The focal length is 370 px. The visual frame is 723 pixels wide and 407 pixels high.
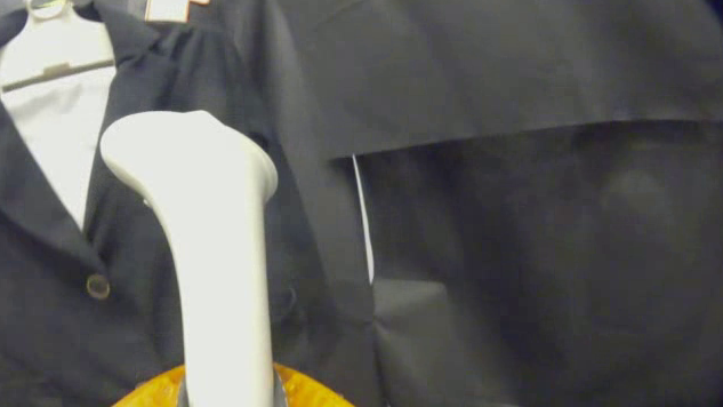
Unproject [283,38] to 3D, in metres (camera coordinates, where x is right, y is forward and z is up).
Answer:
(-0.181, 0.924, 0.533)

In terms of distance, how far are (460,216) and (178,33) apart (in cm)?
66.2

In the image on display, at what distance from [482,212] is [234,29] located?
0.832 metres

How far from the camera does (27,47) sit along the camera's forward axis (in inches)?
8.88

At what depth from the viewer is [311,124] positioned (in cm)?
94.2

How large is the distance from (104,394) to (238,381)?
248 mm

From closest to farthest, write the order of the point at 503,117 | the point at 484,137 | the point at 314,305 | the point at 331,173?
the point at 314,305 < the point at 503,117 < the point at 484,137 < the point at 331,173

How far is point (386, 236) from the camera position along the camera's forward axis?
3.198ft

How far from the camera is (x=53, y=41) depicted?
242mm

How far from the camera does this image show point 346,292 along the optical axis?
0.974 meters

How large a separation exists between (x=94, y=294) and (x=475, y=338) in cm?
83.3

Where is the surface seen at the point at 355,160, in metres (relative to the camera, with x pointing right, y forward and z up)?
(-0.012, 0.980, 0.129)

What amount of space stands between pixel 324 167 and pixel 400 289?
42.3 centimetres

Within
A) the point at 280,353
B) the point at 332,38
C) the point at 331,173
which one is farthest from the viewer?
the point at 331,173

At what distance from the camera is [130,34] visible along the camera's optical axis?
0.275 metres

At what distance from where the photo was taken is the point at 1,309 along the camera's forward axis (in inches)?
7.02

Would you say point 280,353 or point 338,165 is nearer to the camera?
point 280,353

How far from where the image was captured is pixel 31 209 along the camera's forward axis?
20.4 centimetres

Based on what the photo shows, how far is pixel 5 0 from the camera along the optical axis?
0.403 m

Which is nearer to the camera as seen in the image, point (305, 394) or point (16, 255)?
point (305, 394)

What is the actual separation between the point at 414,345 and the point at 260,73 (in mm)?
965

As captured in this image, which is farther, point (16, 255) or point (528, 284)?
point (528, 284)

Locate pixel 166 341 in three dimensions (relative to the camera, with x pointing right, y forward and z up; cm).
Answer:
(-16.4, 26.9, -14.2)
